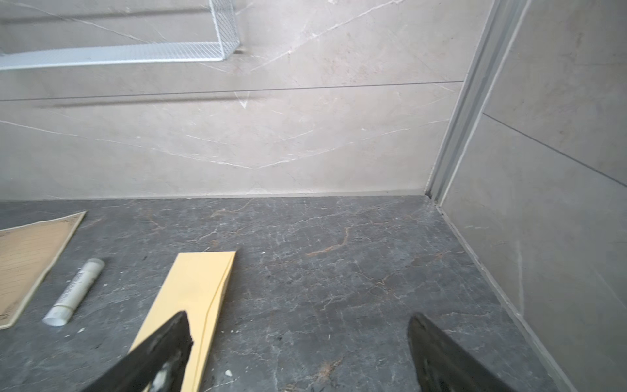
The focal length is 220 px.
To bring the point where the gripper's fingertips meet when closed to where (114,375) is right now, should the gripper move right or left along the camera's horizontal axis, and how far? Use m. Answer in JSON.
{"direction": "left", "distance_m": 0.053}

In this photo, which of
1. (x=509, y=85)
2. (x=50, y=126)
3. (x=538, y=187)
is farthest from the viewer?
(x=50, y=126)

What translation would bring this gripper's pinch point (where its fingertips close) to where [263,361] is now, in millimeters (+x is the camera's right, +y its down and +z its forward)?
(-46, 147, 187)

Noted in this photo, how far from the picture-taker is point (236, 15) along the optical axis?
0.372m

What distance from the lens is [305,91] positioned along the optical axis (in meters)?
0.438

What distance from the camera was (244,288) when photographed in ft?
1.177

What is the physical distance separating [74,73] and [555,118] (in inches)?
32.11

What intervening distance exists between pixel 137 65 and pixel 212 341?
1.563 ft

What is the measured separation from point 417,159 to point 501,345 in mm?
350

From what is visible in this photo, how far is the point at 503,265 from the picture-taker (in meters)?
0.385

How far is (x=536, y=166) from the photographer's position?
0.330 m

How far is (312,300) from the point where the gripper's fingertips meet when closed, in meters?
0.266

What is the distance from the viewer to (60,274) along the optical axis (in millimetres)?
393

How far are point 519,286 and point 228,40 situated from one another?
0.584 meters

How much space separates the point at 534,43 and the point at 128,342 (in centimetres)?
71.4

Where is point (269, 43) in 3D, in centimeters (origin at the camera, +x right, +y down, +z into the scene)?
(-5.3, -25.6, 39.5)

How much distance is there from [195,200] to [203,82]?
25.4cm

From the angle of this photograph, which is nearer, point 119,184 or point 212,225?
point 212,225

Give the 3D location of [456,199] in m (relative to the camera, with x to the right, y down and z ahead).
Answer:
(0.357, 0.008, 0.500)

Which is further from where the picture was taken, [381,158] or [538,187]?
[381,158]

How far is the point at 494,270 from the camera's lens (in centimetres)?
40.2

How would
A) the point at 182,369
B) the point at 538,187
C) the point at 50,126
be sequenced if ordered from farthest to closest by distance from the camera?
the point at 50,126 > the point at 538,187 > the point at 182,369

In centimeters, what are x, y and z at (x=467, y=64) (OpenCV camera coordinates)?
(31.3, -22.9, 40.8)

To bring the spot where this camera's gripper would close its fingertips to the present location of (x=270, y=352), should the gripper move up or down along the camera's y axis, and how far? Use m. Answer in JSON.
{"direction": "down", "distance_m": 0.142}

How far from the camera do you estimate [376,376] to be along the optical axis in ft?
0.871

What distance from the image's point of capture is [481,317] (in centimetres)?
31.1

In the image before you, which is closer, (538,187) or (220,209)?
(538,187)
